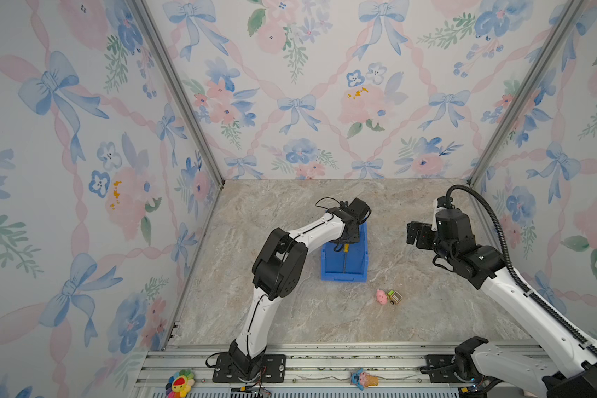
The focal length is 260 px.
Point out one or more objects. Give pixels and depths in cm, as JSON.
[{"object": "small colourful toy block", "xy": [394, 298], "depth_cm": 85.2}, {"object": "pink pig toy", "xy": [381, 296], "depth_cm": 86.1}, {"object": "blue orange small toy", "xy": [365, 379], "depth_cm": 71.3}]
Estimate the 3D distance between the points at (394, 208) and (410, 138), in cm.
29.7
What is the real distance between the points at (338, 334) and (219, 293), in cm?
42.2
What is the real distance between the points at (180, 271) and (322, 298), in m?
0.53
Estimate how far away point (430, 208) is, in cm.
112.9
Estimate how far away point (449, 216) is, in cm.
58.0
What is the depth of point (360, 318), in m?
0.85
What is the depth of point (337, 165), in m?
1.20
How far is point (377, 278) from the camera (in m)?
0.94
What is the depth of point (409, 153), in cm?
114.6
